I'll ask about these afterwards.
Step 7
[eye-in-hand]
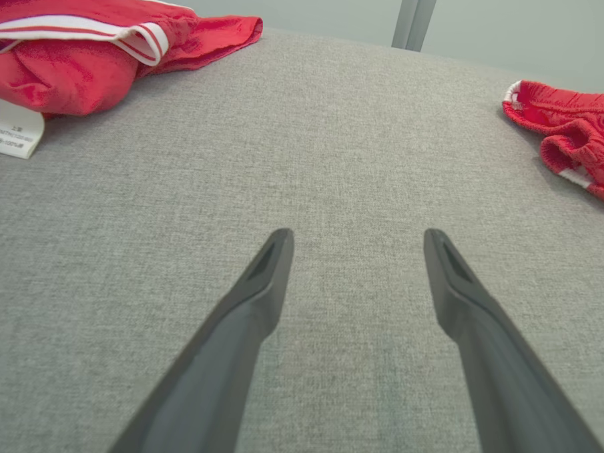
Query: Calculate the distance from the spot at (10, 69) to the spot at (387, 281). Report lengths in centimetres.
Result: 22.4 cm
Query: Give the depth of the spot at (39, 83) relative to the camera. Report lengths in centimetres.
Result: 18.8 cm
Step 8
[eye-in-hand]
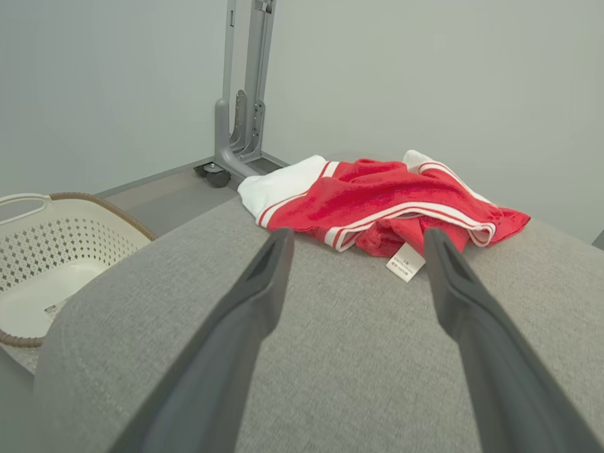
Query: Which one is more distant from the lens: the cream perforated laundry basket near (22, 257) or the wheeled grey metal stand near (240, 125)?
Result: The wheeled grey metal stand
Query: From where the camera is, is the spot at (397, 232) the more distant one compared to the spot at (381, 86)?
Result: No
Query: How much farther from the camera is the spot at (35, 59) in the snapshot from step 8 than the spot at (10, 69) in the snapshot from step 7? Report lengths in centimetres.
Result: 38.3 cm
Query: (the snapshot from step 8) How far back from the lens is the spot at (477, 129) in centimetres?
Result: 70.3 cm
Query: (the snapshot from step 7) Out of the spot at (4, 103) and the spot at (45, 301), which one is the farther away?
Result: The spot at (4, 103)
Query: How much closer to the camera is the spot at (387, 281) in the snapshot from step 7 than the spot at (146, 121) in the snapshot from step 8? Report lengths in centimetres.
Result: 62.2 cm
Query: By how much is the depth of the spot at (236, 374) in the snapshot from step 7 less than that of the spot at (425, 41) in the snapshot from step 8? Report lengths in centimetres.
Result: 62.1 cm
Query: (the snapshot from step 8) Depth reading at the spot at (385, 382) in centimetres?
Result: 21.6 cm
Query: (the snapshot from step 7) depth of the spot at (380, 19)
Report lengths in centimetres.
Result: 63.3 cm
